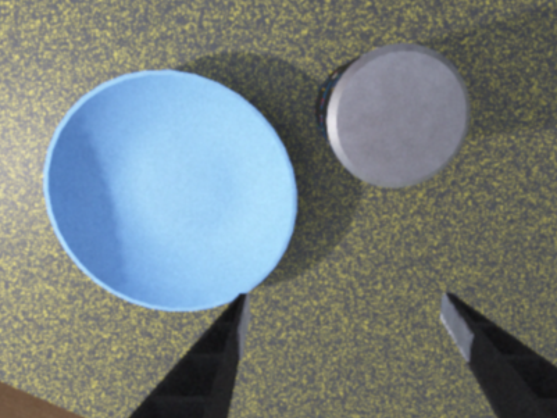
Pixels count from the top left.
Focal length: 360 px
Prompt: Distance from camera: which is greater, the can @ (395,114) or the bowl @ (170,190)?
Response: the bowl

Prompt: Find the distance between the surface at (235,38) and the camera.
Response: 266 mm

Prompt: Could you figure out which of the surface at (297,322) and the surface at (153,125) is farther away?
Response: the surface at (297,322)

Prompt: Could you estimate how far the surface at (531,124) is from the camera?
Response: 278 mm

